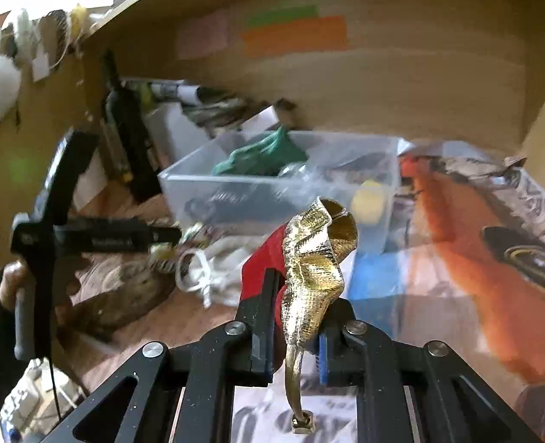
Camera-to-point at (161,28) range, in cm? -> Measured from the camera, the point at (161,28) is 44.1 cm away.
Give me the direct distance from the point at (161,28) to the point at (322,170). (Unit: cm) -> The actual distance between the point at (161,28) and the point at (322,170) is close to 49.0 cm.
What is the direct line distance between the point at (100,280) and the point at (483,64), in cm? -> The point at (100,280) and the point at (483,64) are 60.7 cm apart.
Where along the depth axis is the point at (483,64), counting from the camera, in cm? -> The camera sees the point at (483,64) at a depth of 25.6 cm.
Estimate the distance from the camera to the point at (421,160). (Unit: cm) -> The estimated depth of the point at (421,160) from the camera is 39.8 cm.
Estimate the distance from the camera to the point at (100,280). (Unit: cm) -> The depth at the point at (100,280) is 25.0 cm.
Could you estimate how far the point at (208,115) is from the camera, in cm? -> From the look of it, the point at (208,115) is 41.3 cm from the camera.
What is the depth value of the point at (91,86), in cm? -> The camera sees the point at (91,86) at a depth of 39.0 cm.
